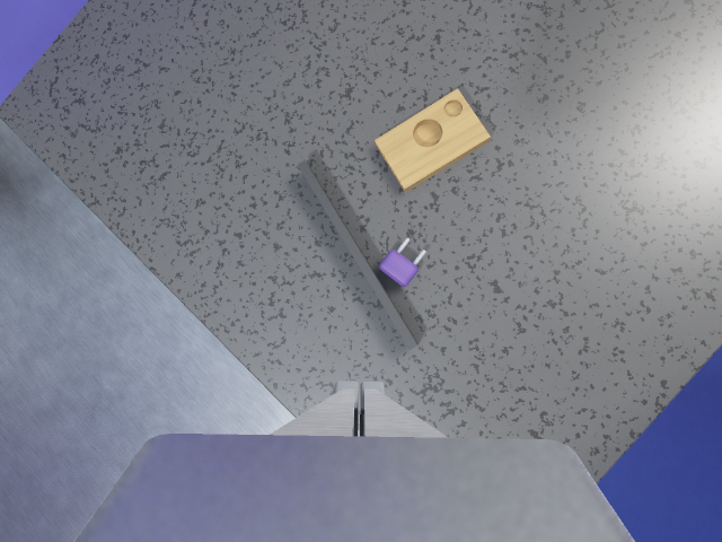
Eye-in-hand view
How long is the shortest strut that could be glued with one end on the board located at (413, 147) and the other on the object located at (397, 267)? Roughly 4.6 cm.
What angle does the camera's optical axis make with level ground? Roughly 78 deg.
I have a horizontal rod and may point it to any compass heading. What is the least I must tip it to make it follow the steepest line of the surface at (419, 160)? Roughly 0 deg.
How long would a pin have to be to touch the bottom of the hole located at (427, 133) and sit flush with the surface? Roughly 1.0 cm.
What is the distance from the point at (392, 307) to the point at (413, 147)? Roughly 15.5 cm.
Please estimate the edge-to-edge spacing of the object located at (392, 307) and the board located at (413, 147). Roughly 6.6 cm.
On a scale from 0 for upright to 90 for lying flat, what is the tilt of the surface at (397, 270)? Roughly 88 deg.
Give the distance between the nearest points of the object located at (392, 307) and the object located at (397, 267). Roughly 0.6 cm.
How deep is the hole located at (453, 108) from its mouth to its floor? Roughly 0.5 cm.
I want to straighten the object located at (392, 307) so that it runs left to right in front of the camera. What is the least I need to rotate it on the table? Roughly 59 deg.
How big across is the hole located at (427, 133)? Roughly 2.8 cm.
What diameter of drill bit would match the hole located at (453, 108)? Roughly 1.7 cm.
